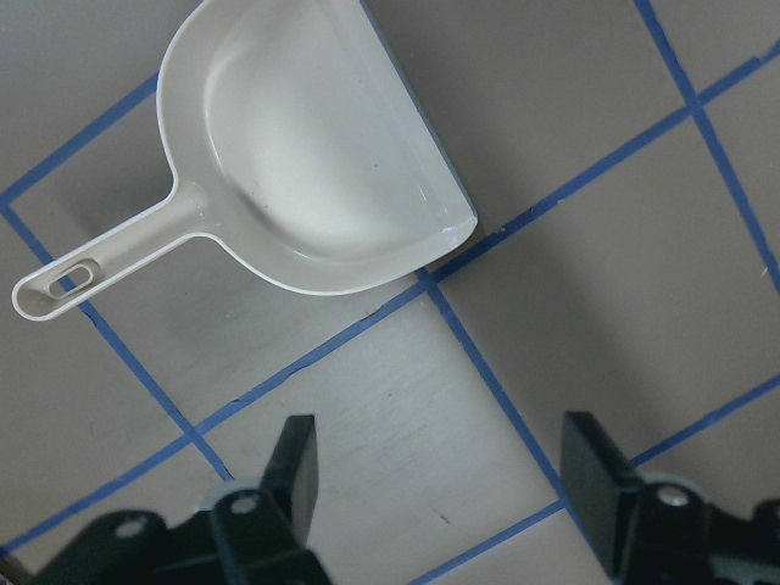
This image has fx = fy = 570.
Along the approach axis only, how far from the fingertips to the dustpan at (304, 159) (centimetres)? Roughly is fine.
28 centimetres.

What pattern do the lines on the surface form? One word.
Grid

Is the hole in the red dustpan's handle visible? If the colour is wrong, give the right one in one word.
White

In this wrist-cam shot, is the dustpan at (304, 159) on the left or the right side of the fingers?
It's left for the dustpan at (304, 159).

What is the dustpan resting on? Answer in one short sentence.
The dustpan is on a grey surface marked with lines.

